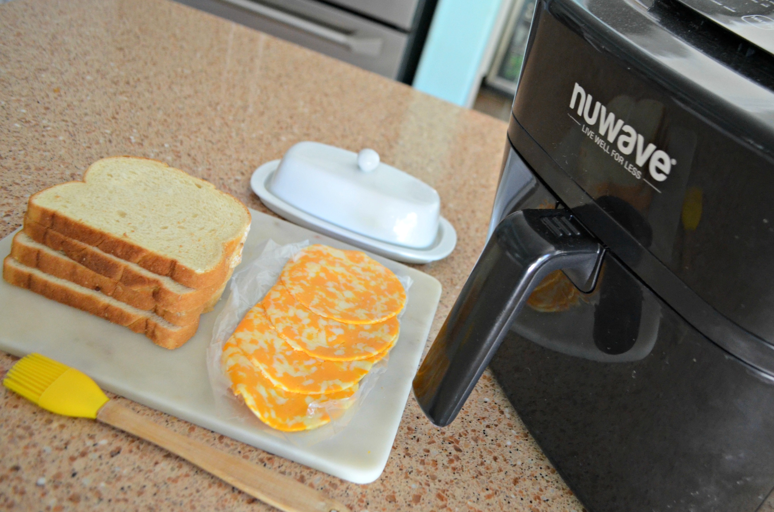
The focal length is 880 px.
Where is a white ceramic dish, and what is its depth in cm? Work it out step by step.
Position in the image: (346, 234)
Endpoints: (250, 185), (445, 256)
Apparent span = sqrt((445 - 250)^2 + (256 - 185)^2) = 208 px
True span ≈ 14.3 cm
Distance = focal length * true span / apparent span = 880 * 14.3 / 208 = 60.5 cm
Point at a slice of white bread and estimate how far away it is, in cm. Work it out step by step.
Position in the image: (148, 218)
Endpoints: (32, 195), (243, 241)
Apparent span = sqrt((243 - 32)^2 + (241 - 195)^2) = 216 px
True span ≈ 12.6 cm
Distance = focal length * true span / apparent span = 880 * 12.6 / 216 = 51.3 cm
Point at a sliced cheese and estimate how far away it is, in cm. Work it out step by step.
Position in the image: (292, 359)
Endpoints: (234, 333), (353, 384)
Apparent span = sqrt((353 - 234)^2 + (384 - 333)^2) = 129 px
True span ≈ 7.0 cm
Distance = focal length * true span / apparent span = 880 * 7.0 / 129 = 47.8 cm
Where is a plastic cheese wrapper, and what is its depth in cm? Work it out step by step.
Position in the image: (231, 317)
Endpoints: (239, 269), (319, 441)
Apparent span = sqrt((319 - 239)^2 + (441 - 269)^2) = 190 px
True span ≈ 10.7 cm
Distance = focal length * true span / apparent span = 880 * 10.7 / 190 = 49.6 cm
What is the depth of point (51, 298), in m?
0.49
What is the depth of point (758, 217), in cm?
34.4
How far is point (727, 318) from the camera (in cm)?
36.5
